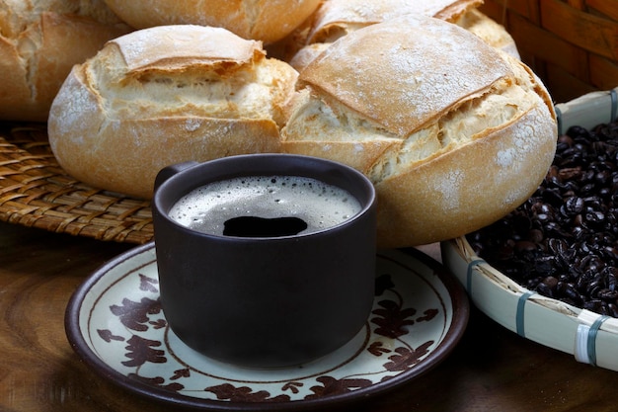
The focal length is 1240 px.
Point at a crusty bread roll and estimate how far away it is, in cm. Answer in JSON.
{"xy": [425, 124], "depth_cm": 50.2}
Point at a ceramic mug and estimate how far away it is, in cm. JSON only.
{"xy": [266, 269], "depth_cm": 44.0}
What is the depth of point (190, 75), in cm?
55.9
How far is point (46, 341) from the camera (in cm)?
51.0
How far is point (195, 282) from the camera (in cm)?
45.0
